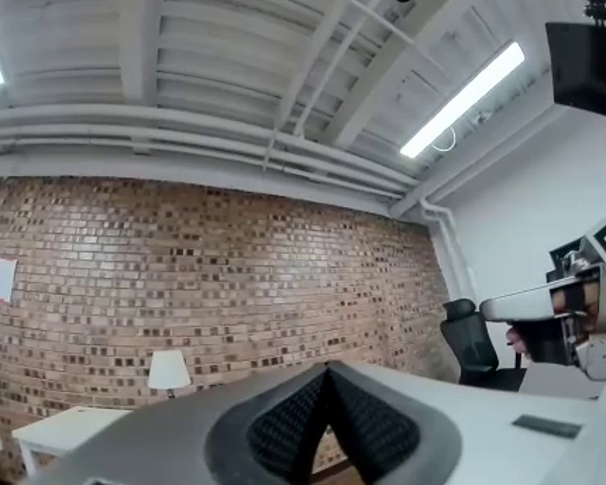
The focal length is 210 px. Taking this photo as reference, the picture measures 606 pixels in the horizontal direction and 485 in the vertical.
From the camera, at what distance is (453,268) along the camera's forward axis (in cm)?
217.0

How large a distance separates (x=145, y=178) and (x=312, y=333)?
5.596 ft

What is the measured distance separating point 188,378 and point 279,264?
0.968 meters

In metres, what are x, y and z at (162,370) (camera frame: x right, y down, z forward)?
(-0.647, 0.568, 0.777)

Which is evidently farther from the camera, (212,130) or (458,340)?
(212,130)

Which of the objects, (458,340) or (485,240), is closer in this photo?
(458,340)

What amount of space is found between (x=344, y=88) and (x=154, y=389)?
2441 millimetres

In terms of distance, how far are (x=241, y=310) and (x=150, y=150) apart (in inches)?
57.27

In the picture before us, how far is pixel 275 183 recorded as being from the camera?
6.138 feet

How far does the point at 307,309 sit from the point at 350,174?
4.088ft

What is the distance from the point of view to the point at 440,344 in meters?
1.942

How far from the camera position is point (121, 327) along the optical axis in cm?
97.3

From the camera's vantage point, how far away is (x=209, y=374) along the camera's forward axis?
3.531ft

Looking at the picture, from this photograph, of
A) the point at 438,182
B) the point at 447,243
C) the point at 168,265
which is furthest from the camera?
the point at 447,243

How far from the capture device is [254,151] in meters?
1.519

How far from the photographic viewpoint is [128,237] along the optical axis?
1196 mm

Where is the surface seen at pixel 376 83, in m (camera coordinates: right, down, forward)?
(0.486, -1.088, 1.221)

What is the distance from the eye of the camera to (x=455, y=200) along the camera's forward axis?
2282 mm

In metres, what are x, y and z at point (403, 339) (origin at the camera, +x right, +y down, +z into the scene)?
(0.954, 0.913, 1.769)

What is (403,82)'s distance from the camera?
143.0cm

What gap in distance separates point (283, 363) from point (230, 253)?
841mm

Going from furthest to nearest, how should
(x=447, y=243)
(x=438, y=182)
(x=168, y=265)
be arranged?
(x=447, y=243)
(x=438, y=182)
(x=168, y=265)
